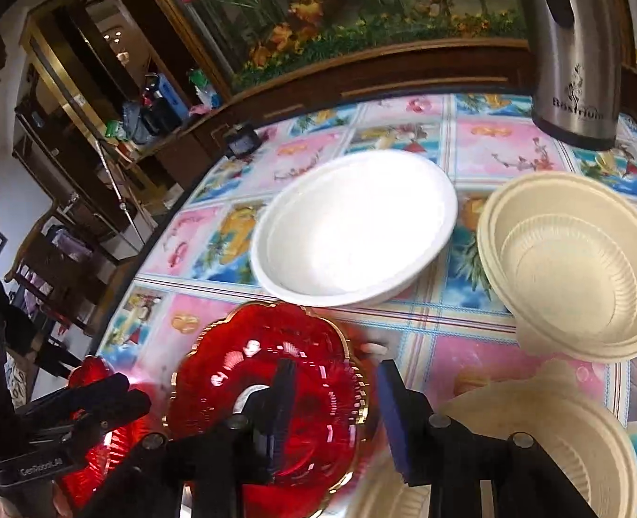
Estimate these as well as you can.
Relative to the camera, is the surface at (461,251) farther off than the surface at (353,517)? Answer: Yes.
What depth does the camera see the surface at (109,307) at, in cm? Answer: 40.0
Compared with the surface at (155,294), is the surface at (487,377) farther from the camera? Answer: No.
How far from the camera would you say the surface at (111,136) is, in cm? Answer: 149.5
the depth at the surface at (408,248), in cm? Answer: 21.9
